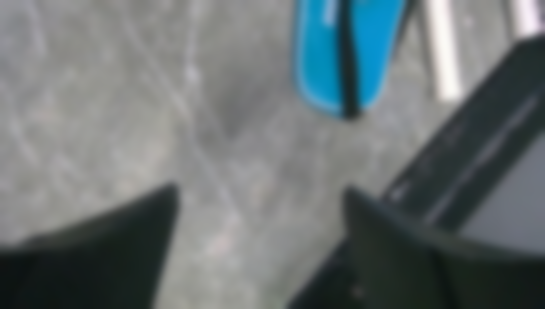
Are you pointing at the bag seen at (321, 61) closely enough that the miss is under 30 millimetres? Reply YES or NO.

NO.

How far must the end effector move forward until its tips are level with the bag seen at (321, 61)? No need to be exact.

Around 179 millimetres to go.

